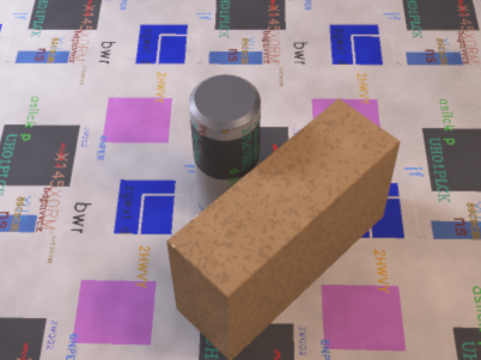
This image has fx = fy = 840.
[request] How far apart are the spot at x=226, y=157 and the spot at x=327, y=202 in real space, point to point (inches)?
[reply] around 3 inches
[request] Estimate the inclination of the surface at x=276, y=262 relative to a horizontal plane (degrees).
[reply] around 89 degrees
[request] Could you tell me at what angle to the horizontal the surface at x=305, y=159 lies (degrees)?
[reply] around 0 degrees
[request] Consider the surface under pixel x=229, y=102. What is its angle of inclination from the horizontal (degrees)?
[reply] around 0 degrees
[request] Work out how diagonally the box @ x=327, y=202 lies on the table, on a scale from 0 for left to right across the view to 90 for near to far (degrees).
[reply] around 45 degrees
